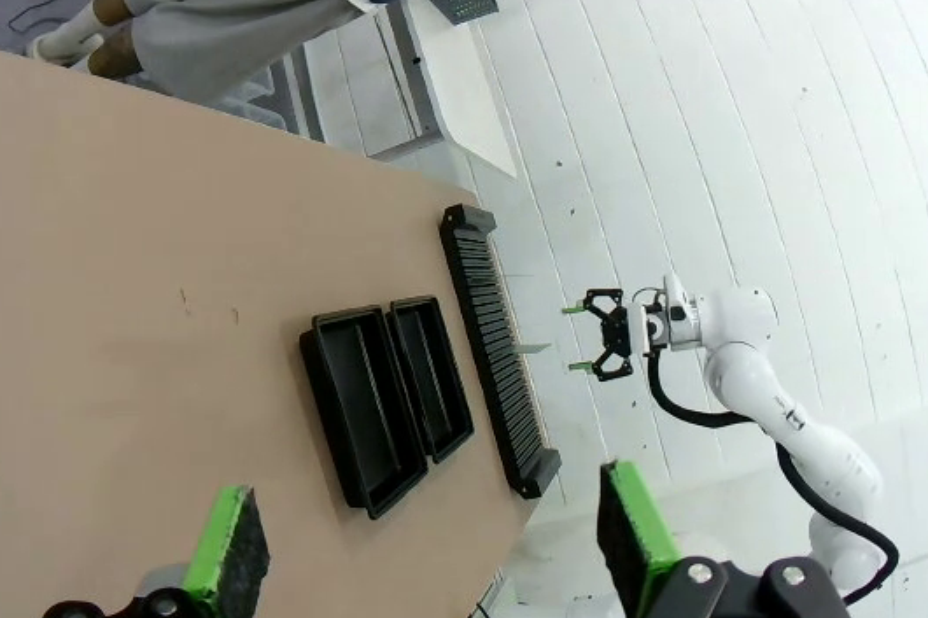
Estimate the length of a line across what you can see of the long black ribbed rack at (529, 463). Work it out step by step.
Actual span ≈ 47.7 cm
Edge pixels: (461, 206), (540, 495)
Span in the image = √((540 - 461)² + (495 - 206)²) = 300 px
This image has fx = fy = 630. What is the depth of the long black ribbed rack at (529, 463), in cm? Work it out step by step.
Distance = focal length × actual span / span in the image = 630 × 47.7 / 300 = 100.2 cm
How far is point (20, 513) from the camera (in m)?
0.266
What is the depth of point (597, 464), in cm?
207.2
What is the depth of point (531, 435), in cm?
106.9
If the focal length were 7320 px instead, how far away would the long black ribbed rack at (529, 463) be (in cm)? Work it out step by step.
Distance = focal length × actual span / span in the image = 7320 × 47.7 / 300 = 1163.9 cm
